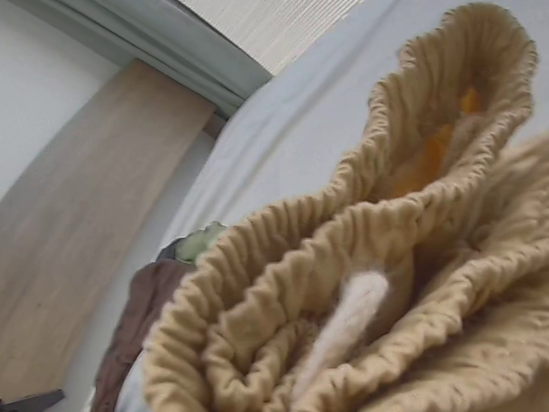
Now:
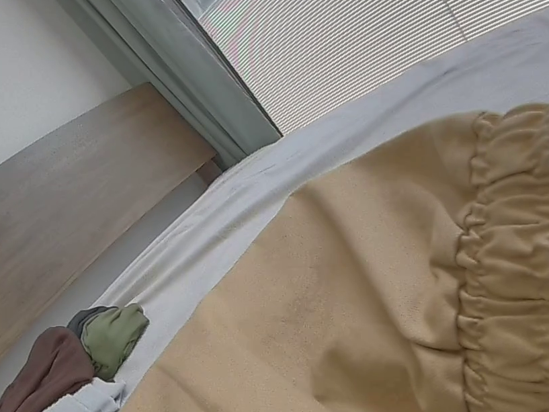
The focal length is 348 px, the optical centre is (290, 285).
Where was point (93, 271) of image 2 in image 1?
[142, 234]
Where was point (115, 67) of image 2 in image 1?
[99, 54]
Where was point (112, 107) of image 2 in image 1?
[111, 89]
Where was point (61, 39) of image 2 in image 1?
[42, 42]
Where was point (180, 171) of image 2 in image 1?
[189, 130]
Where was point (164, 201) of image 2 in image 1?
[183, 160]
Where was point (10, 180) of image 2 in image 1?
[43, 175]
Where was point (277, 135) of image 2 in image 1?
[267, 73]
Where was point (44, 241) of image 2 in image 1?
[91, 219]
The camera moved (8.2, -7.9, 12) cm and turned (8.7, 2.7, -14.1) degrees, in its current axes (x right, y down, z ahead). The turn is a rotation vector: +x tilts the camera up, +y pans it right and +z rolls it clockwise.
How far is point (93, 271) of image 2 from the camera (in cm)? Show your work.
Match in image 1: (142, 234)
Lens distortion: too large to triangulate
Depth ~ 91.5 cm
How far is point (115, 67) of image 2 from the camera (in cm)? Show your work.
Match in image 1: (99, 54)
Lens distortion: too large to triangulate
Depth ~ 112.8 cm
